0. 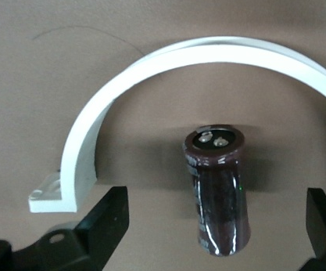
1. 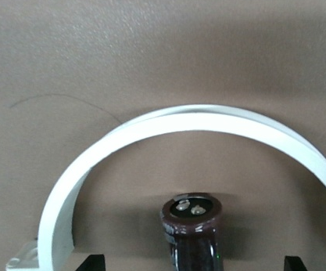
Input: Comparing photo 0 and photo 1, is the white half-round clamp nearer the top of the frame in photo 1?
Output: No.
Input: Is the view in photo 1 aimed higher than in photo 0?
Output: Yes.
